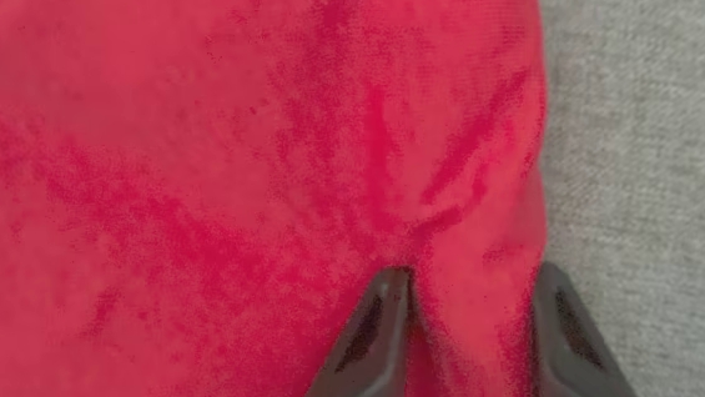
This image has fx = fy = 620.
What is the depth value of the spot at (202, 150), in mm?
Approx. 106 mm
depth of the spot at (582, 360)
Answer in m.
Approx. 0.075 m
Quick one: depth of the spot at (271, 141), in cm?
Approx. 10.7 cm
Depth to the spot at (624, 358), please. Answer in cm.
Approx. 9.6 cm
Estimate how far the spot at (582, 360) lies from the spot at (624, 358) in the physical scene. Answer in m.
Approx. 0.027 m
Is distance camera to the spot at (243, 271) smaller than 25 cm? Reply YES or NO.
YES
